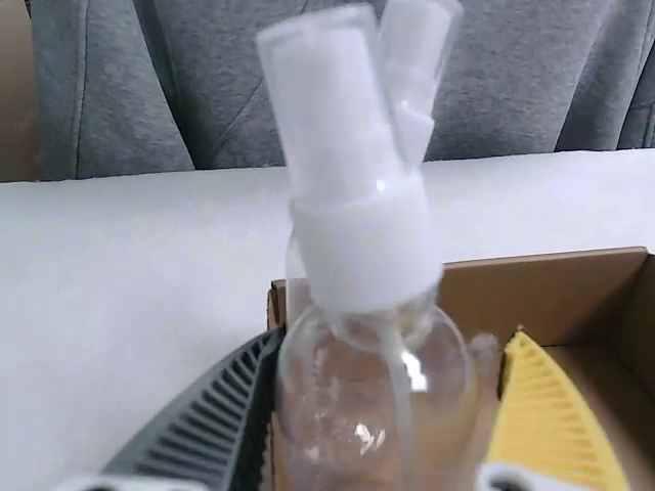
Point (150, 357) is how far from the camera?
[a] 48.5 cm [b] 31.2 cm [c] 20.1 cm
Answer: c
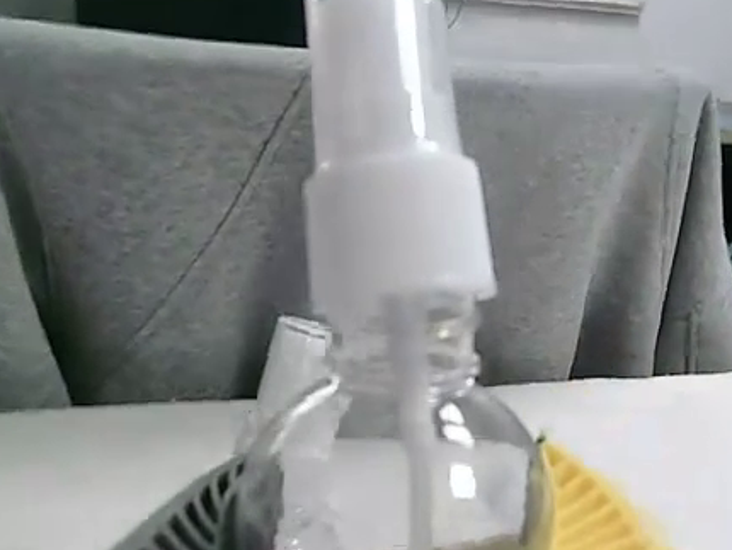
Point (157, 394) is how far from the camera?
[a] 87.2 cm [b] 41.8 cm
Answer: b
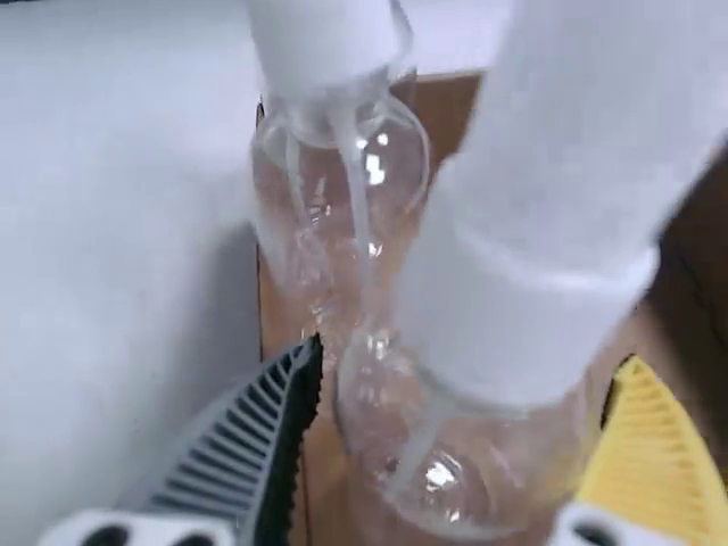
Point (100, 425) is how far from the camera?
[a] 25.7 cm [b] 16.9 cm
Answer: b
